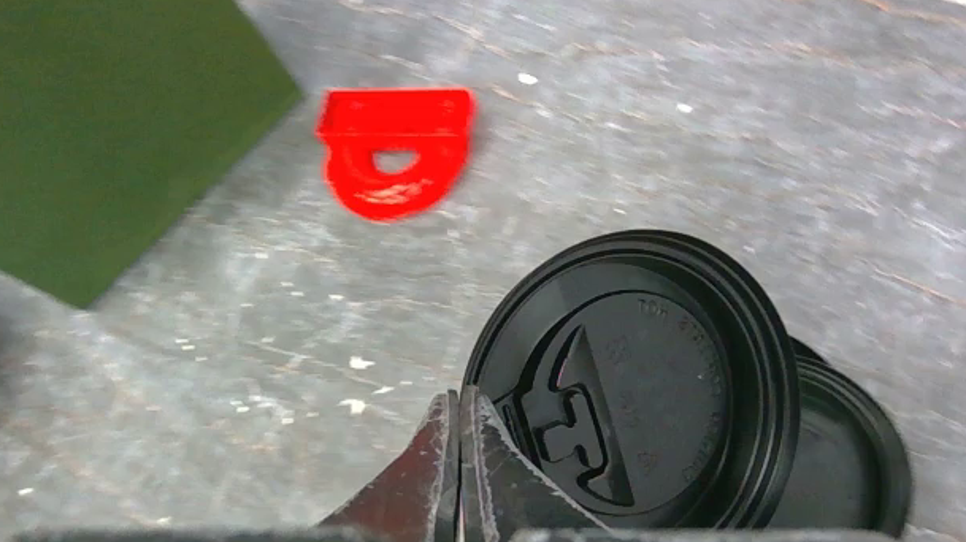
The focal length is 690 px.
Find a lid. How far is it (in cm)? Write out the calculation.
Position in the image: (633, 363)
Edges: (539, 266), (775, 502)
Apparent size = √((775 − 539)² + (502 − 266)²) = 334 px
True size ≈ 8.6 cm
Distance = focal length × true size / apparent size = 690 × 8.6 / 334 = 17.8 cm
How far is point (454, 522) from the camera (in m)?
0.08
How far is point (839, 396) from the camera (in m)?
0.27
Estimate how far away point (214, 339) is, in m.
0.42
